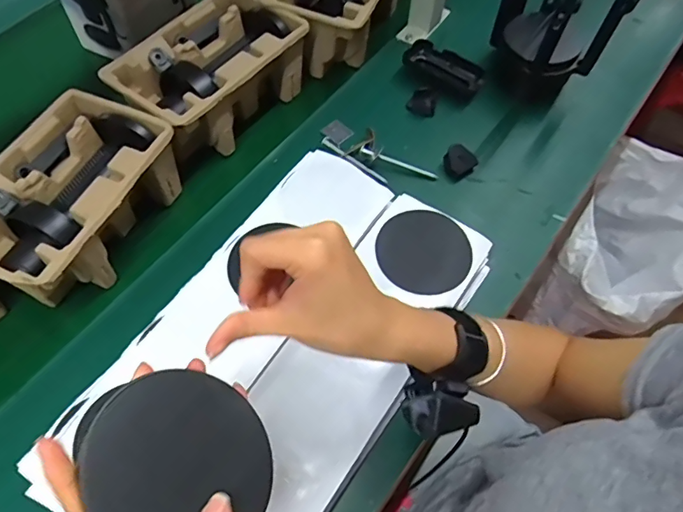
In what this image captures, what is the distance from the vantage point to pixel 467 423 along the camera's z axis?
14.78 inches

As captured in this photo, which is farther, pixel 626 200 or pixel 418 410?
pixel 626 200

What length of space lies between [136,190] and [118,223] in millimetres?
48

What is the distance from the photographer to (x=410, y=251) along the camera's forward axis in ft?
1.609

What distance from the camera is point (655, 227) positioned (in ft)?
3.105

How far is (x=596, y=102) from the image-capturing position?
2.158 feet

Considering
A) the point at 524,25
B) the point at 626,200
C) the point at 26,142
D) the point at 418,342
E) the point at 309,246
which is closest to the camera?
the point at 309,246

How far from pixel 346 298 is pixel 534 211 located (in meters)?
0.380

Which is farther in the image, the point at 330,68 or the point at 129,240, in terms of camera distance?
the point at 330,68

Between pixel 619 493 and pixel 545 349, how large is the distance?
18.1 cm

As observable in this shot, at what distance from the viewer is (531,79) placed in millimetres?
645

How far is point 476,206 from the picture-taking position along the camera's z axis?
60.2 cm

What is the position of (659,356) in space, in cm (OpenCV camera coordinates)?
(19.6, 6.2, 31.3)

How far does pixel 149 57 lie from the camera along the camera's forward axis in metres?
0.575

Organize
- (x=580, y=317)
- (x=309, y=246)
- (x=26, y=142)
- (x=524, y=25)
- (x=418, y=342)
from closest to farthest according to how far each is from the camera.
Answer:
(x=309, y=246), (x=418, y=342), (x=26, y=142), (x=524, y=25), (x=580, y=317)

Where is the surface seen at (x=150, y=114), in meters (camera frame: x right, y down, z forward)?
(-0.209, -0.155, 0.524)

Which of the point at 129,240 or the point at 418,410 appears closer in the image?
the point at 418,410

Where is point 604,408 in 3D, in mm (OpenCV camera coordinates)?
(209, 122, 401)

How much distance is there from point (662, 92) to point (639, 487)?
114.0cm

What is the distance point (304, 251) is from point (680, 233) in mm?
849

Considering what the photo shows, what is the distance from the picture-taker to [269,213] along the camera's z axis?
51.2 cm

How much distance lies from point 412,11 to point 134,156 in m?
0.467

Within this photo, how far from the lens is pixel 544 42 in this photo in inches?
22.74
